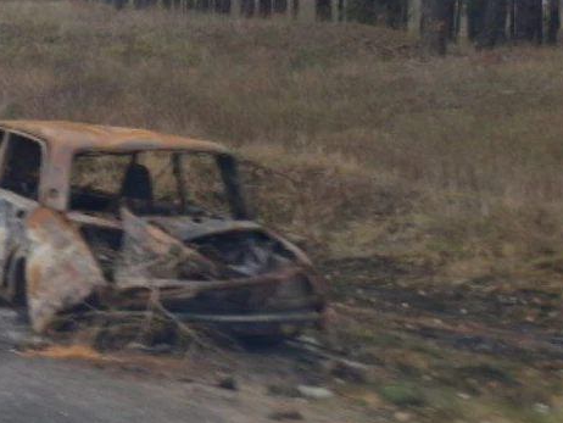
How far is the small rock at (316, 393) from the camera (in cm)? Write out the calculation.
Endpoints: (297, 390), (335, 395)
Real size ≈ 22.6 cm
Size in the image = √((335 − 297)² + (395 − 390)²) = 38 px
Focal length ≈ 1380 px
Depth = focal length × real size / size in the image = 1380 × 22.6 / 38 = 820.7 cm
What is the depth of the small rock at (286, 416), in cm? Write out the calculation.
Endpoints: (267, 417), (304, 416)
Real size ≈ 19.7 cm
Size in the image = √((304 − 267)² + (417 − 416)²) = 37 px
Depth = focal length × real size / size in the image = 1380 × 19.7 / 37 = 734.8 cm
